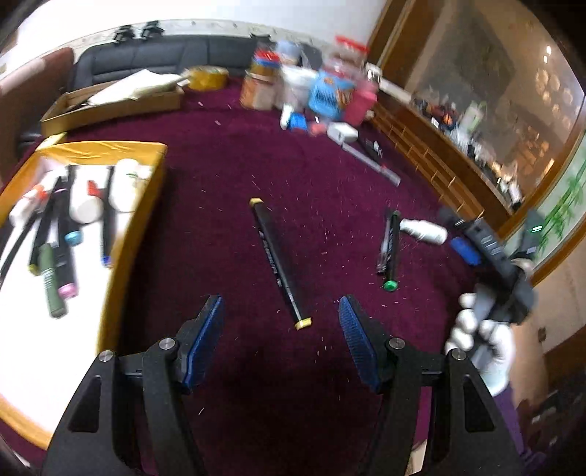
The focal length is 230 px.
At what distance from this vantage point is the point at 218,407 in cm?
12.6

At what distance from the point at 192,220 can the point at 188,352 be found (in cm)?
17.1

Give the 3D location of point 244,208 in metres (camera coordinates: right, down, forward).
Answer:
(-0.042, -0.036, 0.249)

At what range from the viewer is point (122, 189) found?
174mm

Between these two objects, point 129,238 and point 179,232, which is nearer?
point 129,238

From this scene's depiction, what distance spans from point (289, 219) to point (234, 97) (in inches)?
15.30

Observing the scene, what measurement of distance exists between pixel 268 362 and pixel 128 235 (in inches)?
5.87

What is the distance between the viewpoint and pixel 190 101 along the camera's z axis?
0.393 metres

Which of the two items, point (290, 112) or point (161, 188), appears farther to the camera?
point (290, 112)

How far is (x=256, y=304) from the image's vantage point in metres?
0.187

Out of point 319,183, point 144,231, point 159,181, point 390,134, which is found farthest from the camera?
point 390,134

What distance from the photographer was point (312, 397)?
5.85 inches

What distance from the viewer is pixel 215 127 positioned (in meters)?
0.344

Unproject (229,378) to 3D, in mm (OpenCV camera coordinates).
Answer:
(-39, 103, 143)

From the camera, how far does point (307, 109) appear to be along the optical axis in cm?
47.6

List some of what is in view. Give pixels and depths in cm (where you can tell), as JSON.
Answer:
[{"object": "green-capped black marker", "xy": [390, 252], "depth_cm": 26.0}, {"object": "yellow-rimmed tray", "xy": [125, 234], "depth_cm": 14.2}, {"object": "cardboard box", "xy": [110, 102]}, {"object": "white bottle", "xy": [425, 230], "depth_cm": 30.5}, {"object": "white box", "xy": [342, 133], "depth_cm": 42.2}]

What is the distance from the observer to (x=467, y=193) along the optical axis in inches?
28.06

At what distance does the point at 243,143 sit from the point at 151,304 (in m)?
0.278
